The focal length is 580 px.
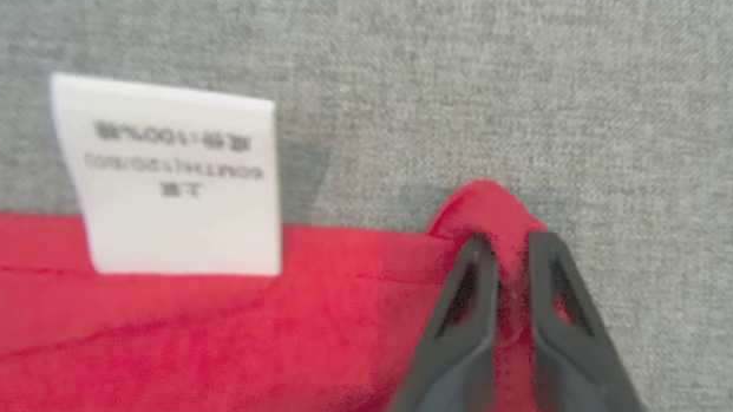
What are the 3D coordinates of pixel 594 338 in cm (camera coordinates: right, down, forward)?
(2.8, 1.7, 7.0)

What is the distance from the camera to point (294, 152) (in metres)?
0.10

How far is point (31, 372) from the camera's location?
0.324 feet

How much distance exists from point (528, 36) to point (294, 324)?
0.06 metres

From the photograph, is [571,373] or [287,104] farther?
[287,104]

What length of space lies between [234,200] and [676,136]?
2.98 inches

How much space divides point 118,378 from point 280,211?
3.6cm

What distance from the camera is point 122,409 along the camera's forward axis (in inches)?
3.84

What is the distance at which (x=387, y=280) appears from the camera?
96 mm

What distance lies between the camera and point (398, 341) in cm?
9.5

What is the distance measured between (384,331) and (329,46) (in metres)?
0.05

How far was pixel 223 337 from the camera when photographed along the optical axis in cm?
9.8

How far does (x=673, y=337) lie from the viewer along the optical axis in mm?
96

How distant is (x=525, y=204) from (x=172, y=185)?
0.179 feet

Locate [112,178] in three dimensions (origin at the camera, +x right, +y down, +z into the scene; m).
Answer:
(-0.033, -0.004, 0.085)

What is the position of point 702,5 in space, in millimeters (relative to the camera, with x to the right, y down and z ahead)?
(63, -38, 99)

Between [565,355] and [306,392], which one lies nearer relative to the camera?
[565,355]

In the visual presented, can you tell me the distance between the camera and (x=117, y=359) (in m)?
0.10

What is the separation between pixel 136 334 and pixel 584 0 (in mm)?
94

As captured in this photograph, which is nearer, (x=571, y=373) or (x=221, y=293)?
(x=571, y=373)

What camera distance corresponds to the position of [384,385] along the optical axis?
3.71 inches
